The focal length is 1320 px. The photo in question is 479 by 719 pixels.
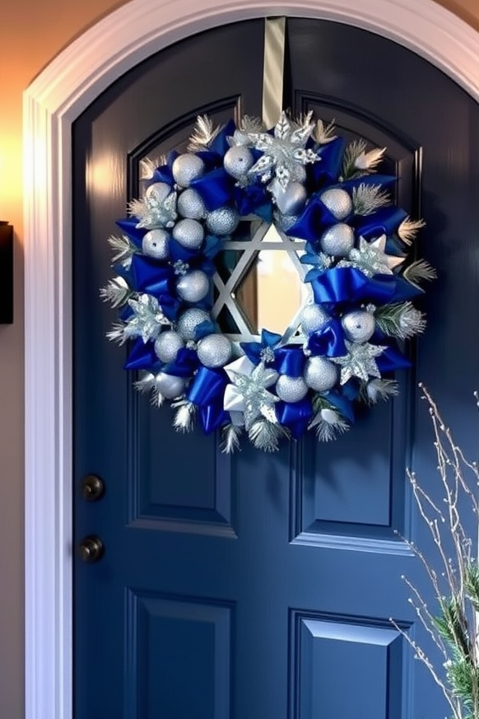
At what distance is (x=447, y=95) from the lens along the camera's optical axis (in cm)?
271

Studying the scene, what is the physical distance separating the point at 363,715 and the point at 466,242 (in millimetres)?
1043

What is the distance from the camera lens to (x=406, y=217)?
8.81 ft

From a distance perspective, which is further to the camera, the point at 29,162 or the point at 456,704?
the point at 29,162

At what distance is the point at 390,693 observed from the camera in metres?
2.82

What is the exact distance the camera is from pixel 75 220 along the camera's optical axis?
3.09 metres

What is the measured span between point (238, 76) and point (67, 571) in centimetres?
120

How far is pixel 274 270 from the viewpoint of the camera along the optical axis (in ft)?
9.33

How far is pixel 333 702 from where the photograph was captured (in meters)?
2.88

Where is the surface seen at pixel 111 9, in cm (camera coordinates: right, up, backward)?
(-28, 77, -296)

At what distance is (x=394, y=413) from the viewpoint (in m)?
2.79

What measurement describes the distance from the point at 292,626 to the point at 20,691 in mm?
708

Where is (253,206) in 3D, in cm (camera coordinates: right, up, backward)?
(3, 32, -277)

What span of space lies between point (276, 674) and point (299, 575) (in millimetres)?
236

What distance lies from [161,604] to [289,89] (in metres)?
1.20

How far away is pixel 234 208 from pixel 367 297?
365 mm

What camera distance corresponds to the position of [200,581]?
3.00 metres

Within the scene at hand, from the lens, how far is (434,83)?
2.72 metres

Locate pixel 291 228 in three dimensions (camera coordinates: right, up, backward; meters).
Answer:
(0.11, 0.27, -2.70)
